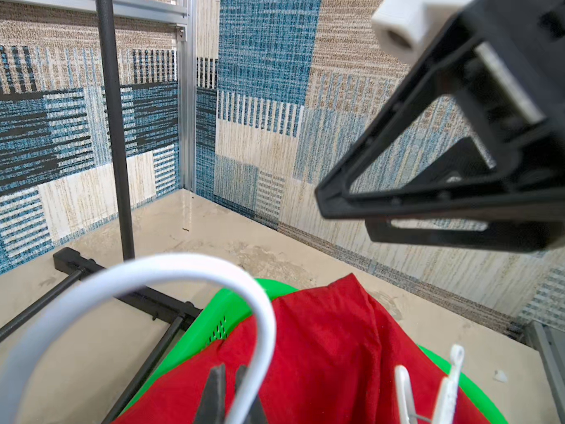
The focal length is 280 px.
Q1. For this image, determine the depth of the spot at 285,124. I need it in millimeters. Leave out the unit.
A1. 575

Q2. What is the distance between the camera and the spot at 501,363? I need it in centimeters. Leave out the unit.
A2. 43.9

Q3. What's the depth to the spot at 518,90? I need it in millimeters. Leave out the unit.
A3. 88

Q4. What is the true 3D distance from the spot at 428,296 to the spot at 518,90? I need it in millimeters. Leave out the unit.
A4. 556

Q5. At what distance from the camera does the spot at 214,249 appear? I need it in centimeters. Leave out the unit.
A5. 48.5

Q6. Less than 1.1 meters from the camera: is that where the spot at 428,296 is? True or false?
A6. True

